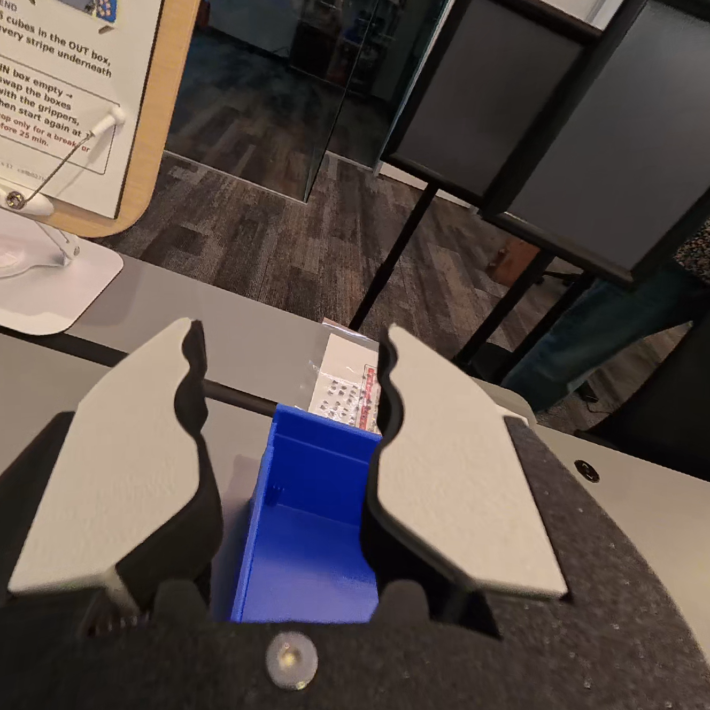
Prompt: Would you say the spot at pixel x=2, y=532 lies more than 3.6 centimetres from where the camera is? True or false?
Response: True.

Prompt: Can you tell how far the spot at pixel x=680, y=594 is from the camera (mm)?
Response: 530 millimetres.

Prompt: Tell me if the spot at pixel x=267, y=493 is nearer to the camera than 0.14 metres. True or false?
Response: False.

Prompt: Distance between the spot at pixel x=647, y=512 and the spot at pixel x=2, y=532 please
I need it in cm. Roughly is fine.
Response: 73 centimetres.

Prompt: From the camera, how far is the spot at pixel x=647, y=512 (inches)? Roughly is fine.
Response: 24 inches.

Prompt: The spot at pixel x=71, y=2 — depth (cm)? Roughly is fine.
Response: 25 centimetres.

